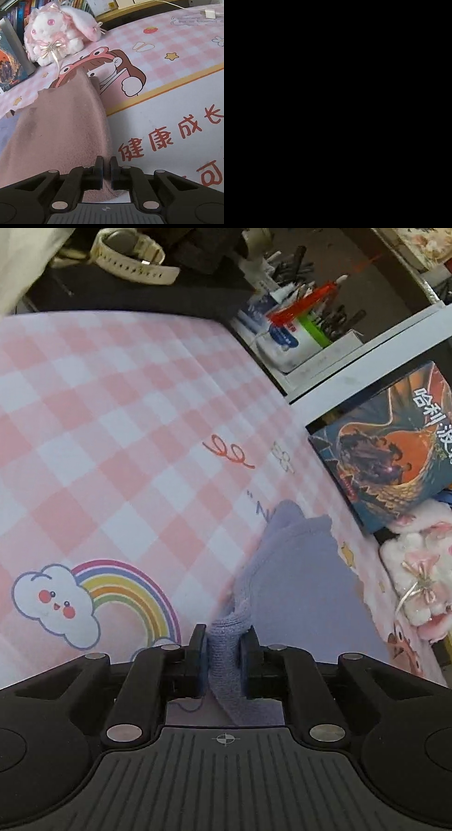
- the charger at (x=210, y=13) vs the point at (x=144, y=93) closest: The point at (x=144, y=93).
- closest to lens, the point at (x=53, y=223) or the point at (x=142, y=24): The point at (x=53, y=223).
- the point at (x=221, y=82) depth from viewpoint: 17.9 centimeters.
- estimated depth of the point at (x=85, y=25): 35.0 centimeters.
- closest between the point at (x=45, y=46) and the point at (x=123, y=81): The point at (x=123, y=81).
